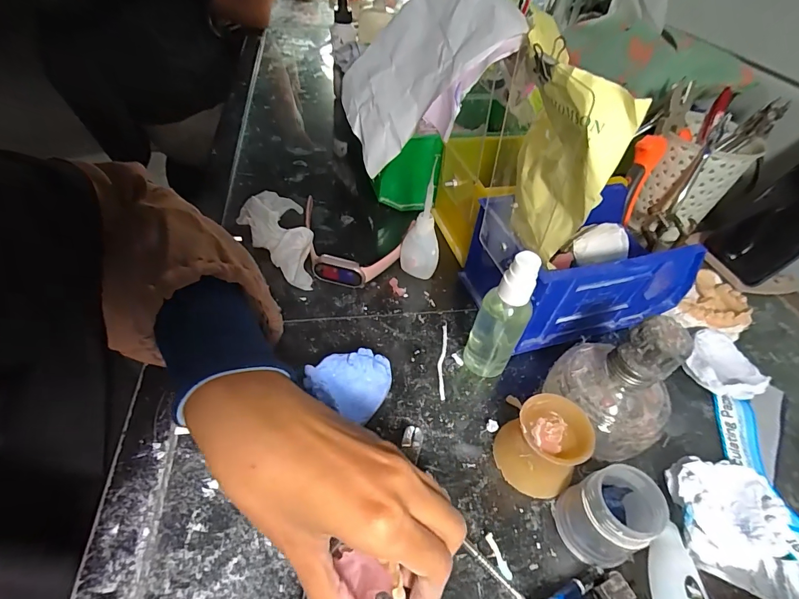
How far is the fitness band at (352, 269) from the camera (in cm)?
39.7
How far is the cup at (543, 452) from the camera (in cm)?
25.8
